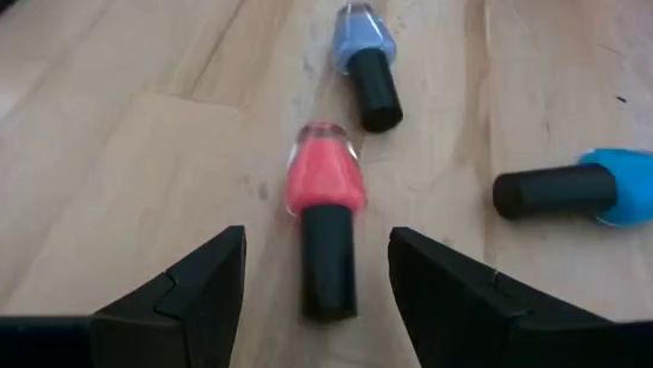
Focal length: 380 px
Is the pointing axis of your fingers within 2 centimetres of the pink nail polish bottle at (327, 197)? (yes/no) yes
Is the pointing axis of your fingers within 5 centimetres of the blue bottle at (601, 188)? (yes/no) no
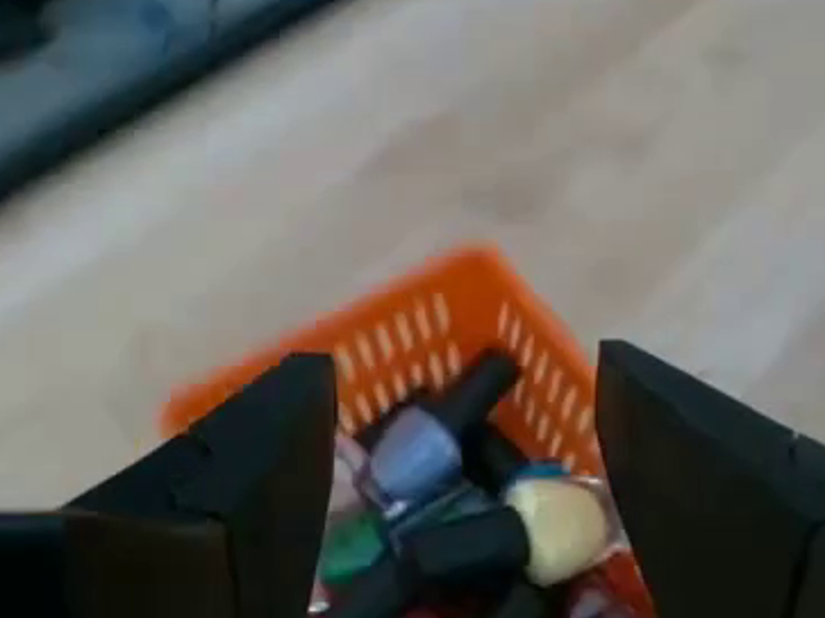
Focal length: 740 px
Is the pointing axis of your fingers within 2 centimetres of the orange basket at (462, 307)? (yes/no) no
